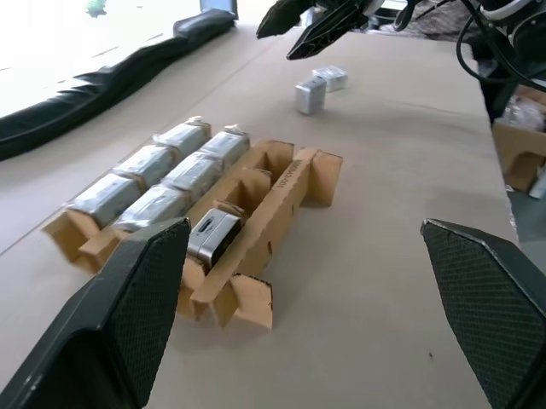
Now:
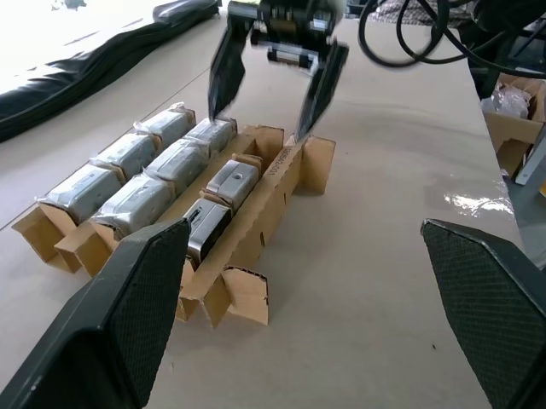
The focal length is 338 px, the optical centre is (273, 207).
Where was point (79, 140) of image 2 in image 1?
[102, 149]
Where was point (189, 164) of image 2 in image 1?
[204, 175]
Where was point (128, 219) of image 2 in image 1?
[146, 226]
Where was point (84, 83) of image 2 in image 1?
[108, 95]
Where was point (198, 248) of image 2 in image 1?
[209, 254]
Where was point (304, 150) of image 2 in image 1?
[313, 164]
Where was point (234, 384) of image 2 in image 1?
[238, 382]
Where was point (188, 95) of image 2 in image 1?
[205, 108]
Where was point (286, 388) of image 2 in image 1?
[286, 388]
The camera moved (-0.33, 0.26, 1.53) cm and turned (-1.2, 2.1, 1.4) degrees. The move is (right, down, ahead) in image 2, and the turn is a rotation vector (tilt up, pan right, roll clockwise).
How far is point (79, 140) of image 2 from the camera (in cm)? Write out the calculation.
Same point in image 1: (102, 149)
Lens distortion: small
Corrected for the turn = (102, 149) rotated by (1.2, -2.1, -1.4) degrees = (84, 145)
Parallax in x = 84 - 79 = 5 px, too small to triangulate
Depth ≈ 35.0 cm
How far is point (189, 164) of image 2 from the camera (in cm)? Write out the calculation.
Same point in image 1: (204, 175)
Lens distortion: small
Corrected for the turn = (204, 175) rotated by (1.2, -2.1, -1.4) degrees = (190, 169)
Parallax in y = 169 - 164 = 5 px, too small to triangulate
Depth ≈ 24.8 cm
